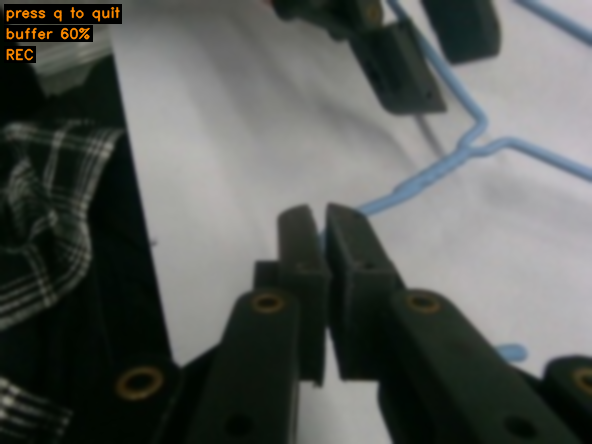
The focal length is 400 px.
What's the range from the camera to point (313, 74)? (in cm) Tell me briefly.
Point (313, 74) has a depth from the camera of 20.4cm.
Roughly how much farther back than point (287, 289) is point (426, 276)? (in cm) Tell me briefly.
Point (426, 276) sits deeper in the scene than point (287, 289), by 8.4cm.
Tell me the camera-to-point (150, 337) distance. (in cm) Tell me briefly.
Seen from the camera, point (150, 337) lies at a depth of 20.4cm.
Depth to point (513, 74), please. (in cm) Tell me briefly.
Measured from the camera, point (513, 74) is 19.6cm away.
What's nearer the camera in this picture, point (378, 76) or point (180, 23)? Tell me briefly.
In the depth comparison of point (378, 76) and point (180, 23), the closer one is point (378, 76).
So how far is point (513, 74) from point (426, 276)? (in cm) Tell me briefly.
The estimated distance from point (426, 276) to point (513, 74) is 11.2cm.
